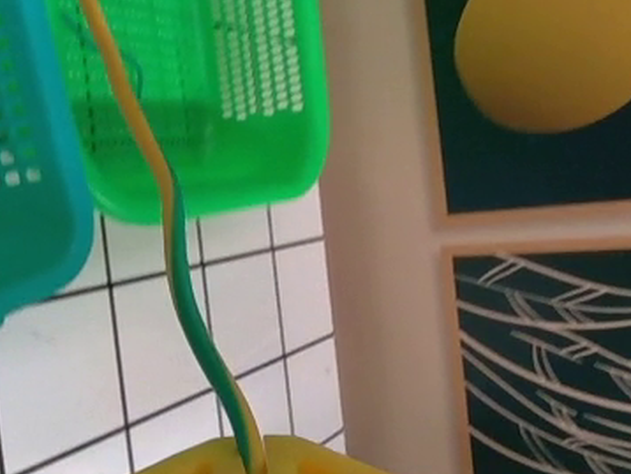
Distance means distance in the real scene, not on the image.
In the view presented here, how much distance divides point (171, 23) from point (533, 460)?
0.529 meters

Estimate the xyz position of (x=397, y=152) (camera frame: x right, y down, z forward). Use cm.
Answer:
(8.4, -8.9, 73.7)

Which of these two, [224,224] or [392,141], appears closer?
[224,224]

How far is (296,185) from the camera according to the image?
0.506m

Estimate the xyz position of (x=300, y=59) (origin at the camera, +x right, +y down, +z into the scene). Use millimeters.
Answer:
(-12, -138, 537)

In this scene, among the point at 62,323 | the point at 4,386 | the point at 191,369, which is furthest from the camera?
the point at 191,369

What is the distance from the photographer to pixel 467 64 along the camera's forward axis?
2.272ft

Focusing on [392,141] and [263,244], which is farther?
[392,141]

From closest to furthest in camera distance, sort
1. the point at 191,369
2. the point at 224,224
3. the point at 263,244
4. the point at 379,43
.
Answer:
the point at 191,369 → the point at 224,224 → the point at 263,244 → the point at 379,43

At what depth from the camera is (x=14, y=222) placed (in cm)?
32.8

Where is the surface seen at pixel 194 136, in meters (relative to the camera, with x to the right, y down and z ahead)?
(-0.097, -0.081, 0.551)

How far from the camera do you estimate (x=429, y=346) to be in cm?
74.2

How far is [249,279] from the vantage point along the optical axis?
2.008ft

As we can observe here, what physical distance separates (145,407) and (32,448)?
0.319 ft

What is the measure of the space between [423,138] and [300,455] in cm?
65.9

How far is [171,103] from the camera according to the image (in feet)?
1.737

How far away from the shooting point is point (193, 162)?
0.546 m

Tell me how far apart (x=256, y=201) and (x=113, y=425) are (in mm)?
182

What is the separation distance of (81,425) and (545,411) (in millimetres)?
447

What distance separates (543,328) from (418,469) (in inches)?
8.15

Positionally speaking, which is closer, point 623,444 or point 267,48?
point 267,48

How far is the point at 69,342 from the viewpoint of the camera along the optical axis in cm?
44.2

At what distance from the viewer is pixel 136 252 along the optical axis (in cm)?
49.7
